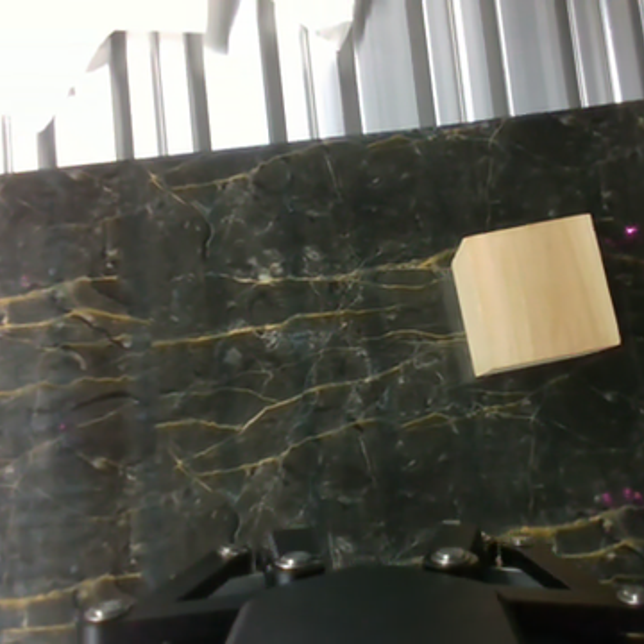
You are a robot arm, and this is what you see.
The real-world width of the block is close to 70 mm.
The depth at the block is 357 mm.
